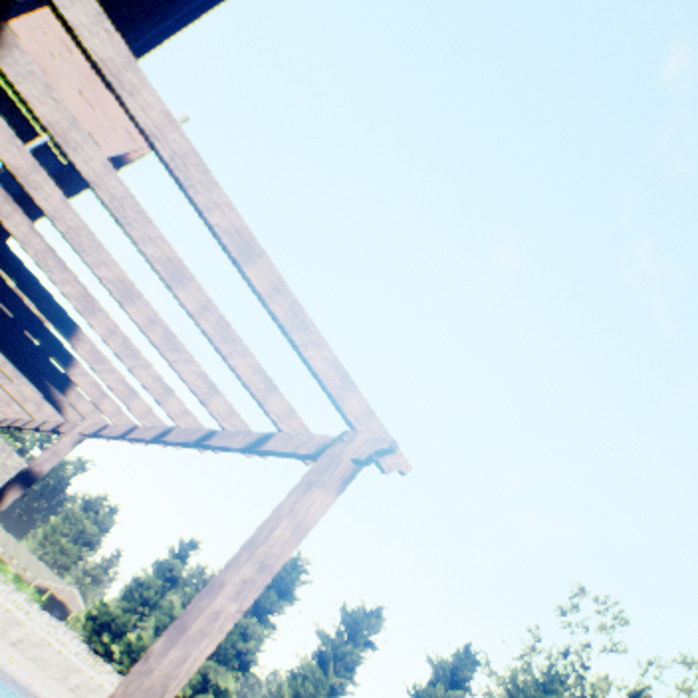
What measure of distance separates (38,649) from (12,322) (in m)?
17.6

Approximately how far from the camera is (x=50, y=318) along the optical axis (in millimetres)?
5644

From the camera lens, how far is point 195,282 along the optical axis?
3.85 m

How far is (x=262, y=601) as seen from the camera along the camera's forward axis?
41796 mm

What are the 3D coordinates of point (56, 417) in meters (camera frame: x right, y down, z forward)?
(-3.73, 0.94, 8.60)

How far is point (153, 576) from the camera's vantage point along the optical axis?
172 feet

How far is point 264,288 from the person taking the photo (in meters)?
3.20

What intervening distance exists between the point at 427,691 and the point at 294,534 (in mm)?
31593

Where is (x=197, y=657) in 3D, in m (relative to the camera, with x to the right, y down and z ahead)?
(-0.66, 1.37, 2.78)

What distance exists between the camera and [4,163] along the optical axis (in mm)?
4070

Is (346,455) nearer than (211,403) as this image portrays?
Yes

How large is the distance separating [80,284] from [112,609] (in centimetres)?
5363

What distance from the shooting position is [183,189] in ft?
9.91

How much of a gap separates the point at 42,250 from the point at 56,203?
81cm

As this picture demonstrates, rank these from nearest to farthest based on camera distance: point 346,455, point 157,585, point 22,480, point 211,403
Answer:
point 346,455
point 211,403
point 22,480
point 157,585

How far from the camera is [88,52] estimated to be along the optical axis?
2809 mm

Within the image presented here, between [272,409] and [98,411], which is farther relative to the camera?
[98,411]

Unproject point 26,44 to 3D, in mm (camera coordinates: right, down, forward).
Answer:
(-6124, -5798, 13447)

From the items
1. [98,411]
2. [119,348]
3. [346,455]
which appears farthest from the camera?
[98,411]

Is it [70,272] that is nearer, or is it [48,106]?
[48,106]

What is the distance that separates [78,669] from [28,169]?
2140cm

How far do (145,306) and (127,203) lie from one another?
0.99 m

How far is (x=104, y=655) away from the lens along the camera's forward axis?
50.6 meters
